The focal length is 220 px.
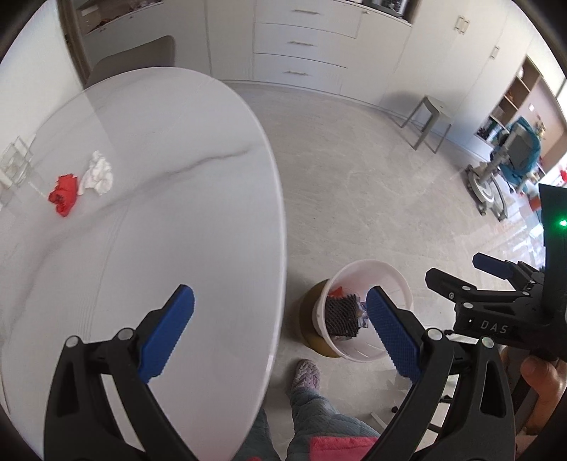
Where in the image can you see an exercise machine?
[484,190]

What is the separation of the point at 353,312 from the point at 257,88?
1.90 meters

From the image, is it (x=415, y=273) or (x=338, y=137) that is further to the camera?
(x=338, y=137)

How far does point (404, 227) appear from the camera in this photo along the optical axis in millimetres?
1171

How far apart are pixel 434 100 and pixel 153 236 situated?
2.06 metres

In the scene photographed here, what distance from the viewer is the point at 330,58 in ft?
4.33

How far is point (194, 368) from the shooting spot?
0.639 feet

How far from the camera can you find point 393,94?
1467mm

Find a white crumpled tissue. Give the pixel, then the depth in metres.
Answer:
[97, 174], 0.262 metres

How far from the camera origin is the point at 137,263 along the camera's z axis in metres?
0.24

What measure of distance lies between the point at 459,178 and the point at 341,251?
1504 mm

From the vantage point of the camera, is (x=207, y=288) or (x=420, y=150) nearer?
(x=207, y=288)

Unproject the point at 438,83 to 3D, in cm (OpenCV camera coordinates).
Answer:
(139.5, -129.3, 117.3)

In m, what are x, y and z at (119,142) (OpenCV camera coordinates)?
(-0.321, -0.180, 0.324)

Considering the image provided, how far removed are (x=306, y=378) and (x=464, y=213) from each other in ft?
5.47

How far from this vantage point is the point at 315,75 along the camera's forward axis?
4.945ft

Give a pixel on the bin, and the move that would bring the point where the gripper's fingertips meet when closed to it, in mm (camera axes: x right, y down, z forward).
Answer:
(372,270), offset (246, 67, 400)

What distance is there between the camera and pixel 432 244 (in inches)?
44.82

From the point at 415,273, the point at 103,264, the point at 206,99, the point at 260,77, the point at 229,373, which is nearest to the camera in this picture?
the point at 229,373

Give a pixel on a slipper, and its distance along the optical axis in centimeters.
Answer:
(307, 372), 78.0 centimeters

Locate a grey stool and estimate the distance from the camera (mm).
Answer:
(434, 117), 1193 mm

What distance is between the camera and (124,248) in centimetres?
24.3

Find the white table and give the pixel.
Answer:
(142, 213)
